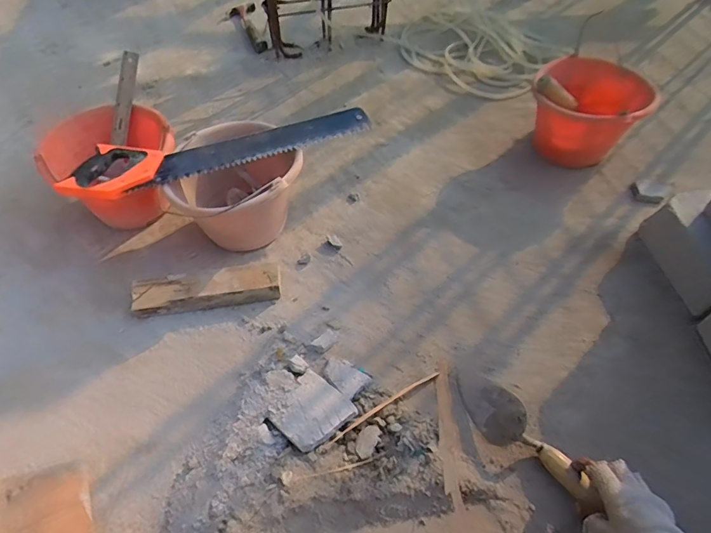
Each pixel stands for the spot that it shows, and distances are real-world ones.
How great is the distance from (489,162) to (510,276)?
0.338 m

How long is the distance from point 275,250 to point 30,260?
0.493 m

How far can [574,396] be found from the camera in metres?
0.759

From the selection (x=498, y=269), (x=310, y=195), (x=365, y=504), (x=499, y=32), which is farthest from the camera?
(x=499, y=32)

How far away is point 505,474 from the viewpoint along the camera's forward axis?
2.246ft

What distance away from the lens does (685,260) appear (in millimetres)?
855

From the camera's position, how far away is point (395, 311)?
86.0cm

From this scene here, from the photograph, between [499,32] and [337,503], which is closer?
[337,503]

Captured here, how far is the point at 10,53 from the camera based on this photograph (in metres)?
1.434

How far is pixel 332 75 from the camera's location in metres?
1.309

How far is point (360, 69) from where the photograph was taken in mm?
1299

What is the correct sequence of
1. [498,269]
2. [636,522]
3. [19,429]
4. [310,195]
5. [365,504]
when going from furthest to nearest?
[310,195] → [498,269] → [19,429] → [365,504] → [636,522]

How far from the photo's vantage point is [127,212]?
3.186ft

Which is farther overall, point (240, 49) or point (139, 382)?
point (240, 49)

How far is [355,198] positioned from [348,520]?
2.113 ft

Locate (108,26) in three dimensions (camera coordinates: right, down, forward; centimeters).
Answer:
(-80.5, -78.2, 150.8)

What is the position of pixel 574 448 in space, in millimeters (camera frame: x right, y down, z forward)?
(336, 279, 711)

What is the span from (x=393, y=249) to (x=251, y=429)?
0.445 m

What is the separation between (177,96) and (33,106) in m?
0.376

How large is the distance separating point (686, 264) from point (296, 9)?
120.2 cm

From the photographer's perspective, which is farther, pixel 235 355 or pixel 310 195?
pixel 310 195

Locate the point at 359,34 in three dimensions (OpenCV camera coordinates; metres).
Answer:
(0.013, -0.703, 1.404)

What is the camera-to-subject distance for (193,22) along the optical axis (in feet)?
5.010
